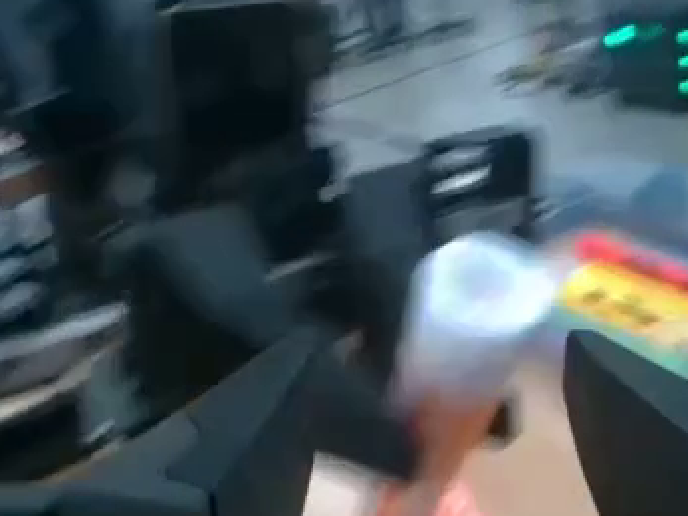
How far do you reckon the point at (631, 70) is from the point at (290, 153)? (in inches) 115.2
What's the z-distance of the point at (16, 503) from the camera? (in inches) 1.4
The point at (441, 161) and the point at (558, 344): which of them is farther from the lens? point at (558, 344)
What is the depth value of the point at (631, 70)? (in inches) 106.8
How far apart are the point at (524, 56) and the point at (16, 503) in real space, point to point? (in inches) 151.7
